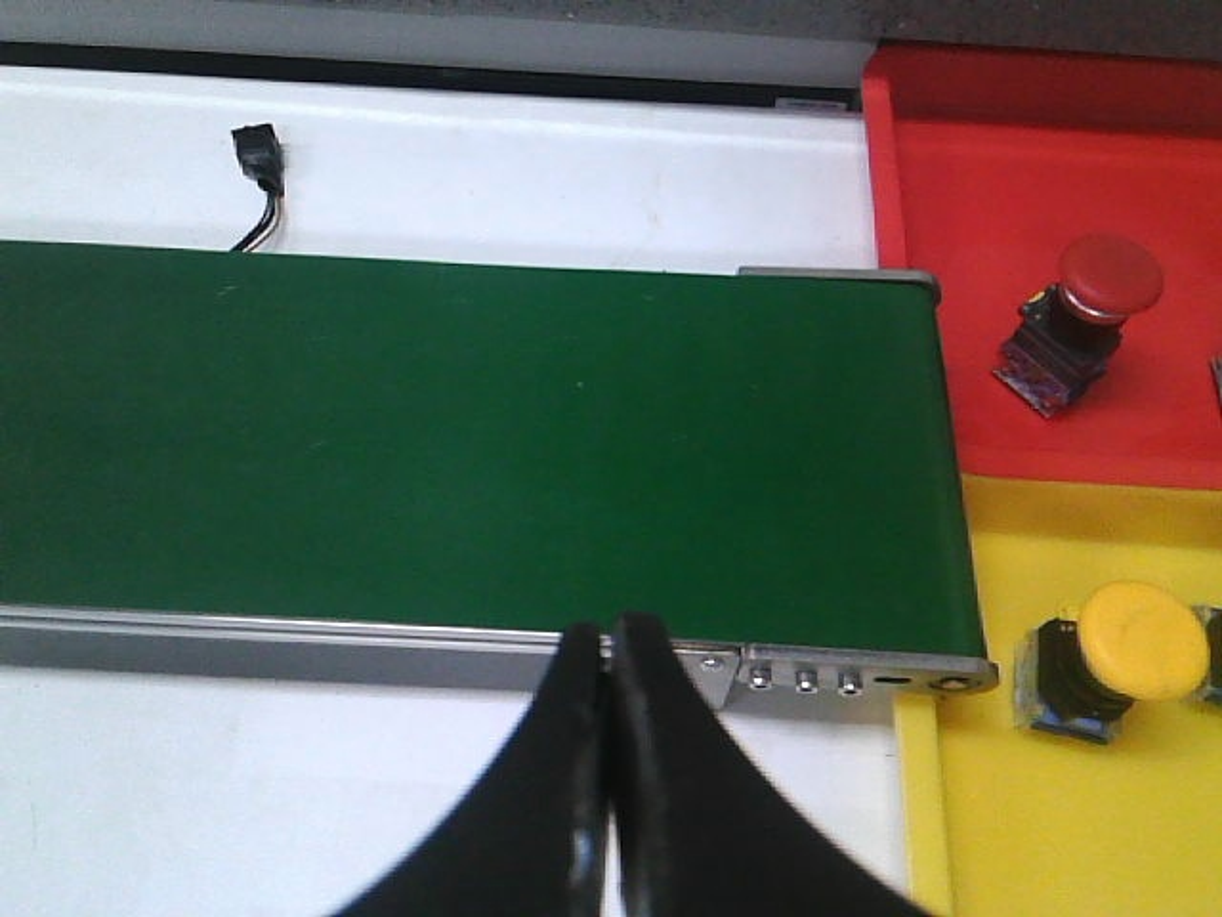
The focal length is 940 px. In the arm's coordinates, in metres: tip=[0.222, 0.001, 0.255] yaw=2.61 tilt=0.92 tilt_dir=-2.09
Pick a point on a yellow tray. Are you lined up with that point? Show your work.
Yellow tray: pixel (1062, 826)
Going straight down, the gripper lands at: (638, 913)
Gap right in the image ≈ 0.148 m
Gap up in the image ≈ 0.026 m
Image right, in the arm's axes = (cos(yaw), sin(yaw)) = (cos(2.61), sin(2.61)) = (-0.862, 0.507)
Image up, in the arm's axes = (-sin(yaw), cos(yaw)) = (-0.507, -0.862)
Move = gap right × image right + gap up × image up = 0.148 × (-0.862, 0.507) + 0.026 × (-0.507, -0.862) = (-0.141, 0.053) m
New position = tip + move = (0.222, 0.001) + (-0.141, 0.053) = (0.081, 0.054) m
Distance to move = √((-0.141)² + 0.053²) = 0.151 m
Lined up (within 0.02 m)? 0.151 ≥ 0.02, so no
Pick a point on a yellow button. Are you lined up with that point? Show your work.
Yellow button: pixel (1138, 635)
Going straight down, the gripper lands at: (638, 913)
Gap right in the image ≈ 0.153 m
Gap up in the image ≈ 0.067 m
Image right, in the arm's axes = (cos(yaw), sin(yaw)) = (cos(2.61), sin(2.61)) = (-0.862, 0.507)
Image up, in the arm's axes = (-sin(yaw), cos(yaw)) = (-0.507, -0.862)
Move = gap right × image right + gap up × image up = 0.153 × (-0.862, 0.507) + 0.067 × (-0.507, -0.862) = (-0.166, 0.020) m
New position = tip + move = (0.222, 0.001) + (-0.166, 0.020) = (0.056, 0.021) m
Distance to move = √((-0.166)² + 0.020²) = 0.167 m
Lined up (within 0.02 m)? 0.167 ≥ 0.02, so no
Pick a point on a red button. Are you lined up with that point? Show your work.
Red button: pixel (1110, 276)
Going straight down, the gripper lands at: (638, 913)
Gap right in the image ≈ 0.184 m
Gap up in the image ≈ 0.207 m
Image right, in the arm's axes = (cos(yaw), sin(yaw)) = (cos(2.61), sin(2.61)) = (-0.862, 0.507)
Image up, in the arm's axes = (-sin(yaw), cos(yaw)) = (-0.507, -0.862)
Move = gap right × image right + gap up × image up = 0.184 × (-0.862, 0.507) + 0.207 × (-0.507, -0.862) = (-0.264, -0.085) m
New position = tip + move = (0.222, 0.001) + (-0.264, -0.085) = (-0.042, -0.084) m
Distance to move = √((-0.264)² + (-0.085)²) = 0.277 m
Lined up (within 0.02 m)? 0.277 ≥ 0.02, so no
